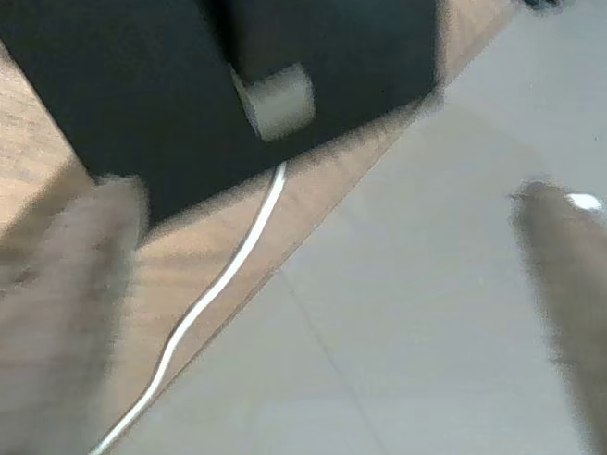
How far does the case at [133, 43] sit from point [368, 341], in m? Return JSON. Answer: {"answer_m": 0.363}
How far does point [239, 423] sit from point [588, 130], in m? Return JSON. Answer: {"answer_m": 0.406}
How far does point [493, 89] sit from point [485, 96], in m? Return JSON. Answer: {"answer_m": 0.008}
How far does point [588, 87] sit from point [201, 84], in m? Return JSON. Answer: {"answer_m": 0.321}
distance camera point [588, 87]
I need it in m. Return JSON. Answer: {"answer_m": 0.439}
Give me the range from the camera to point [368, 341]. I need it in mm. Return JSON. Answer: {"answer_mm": 514}
